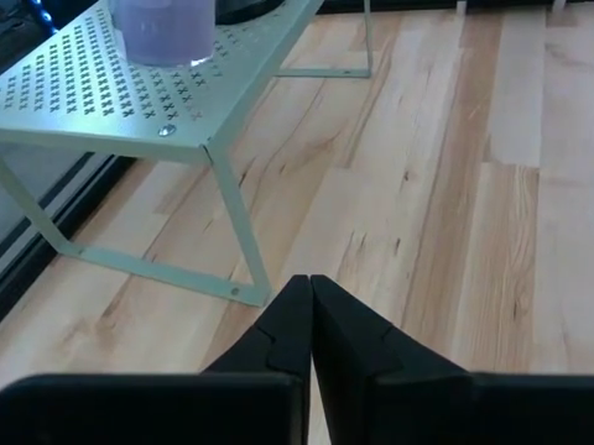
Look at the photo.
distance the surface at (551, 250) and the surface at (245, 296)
Roughly 226 millimeters.
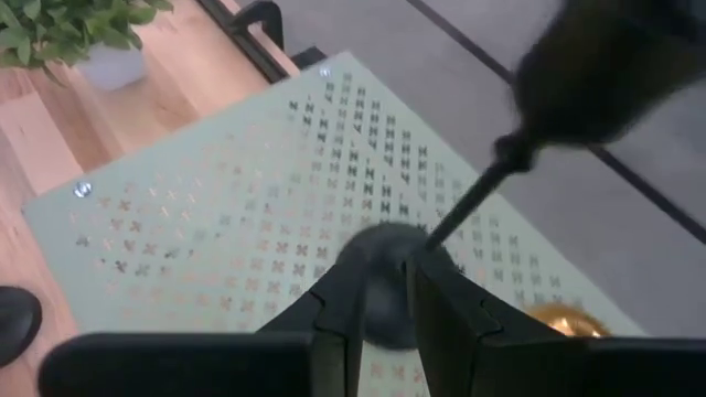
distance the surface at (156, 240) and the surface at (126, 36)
Roughly 257 millimeters.
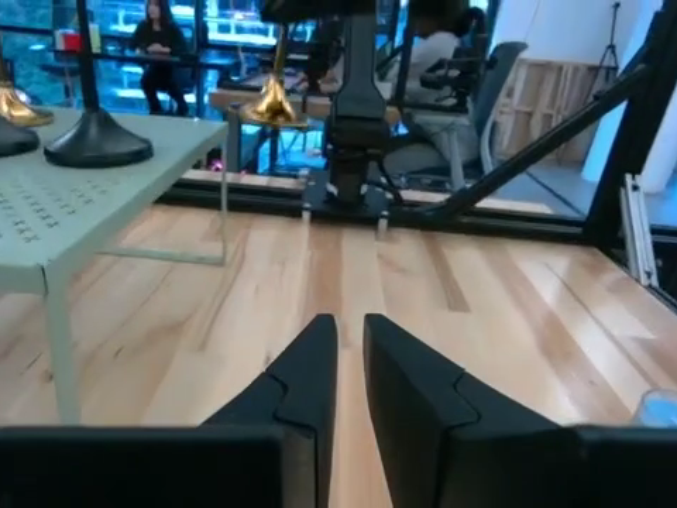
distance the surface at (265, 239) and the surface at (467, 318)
Roughly 264 millimeters.
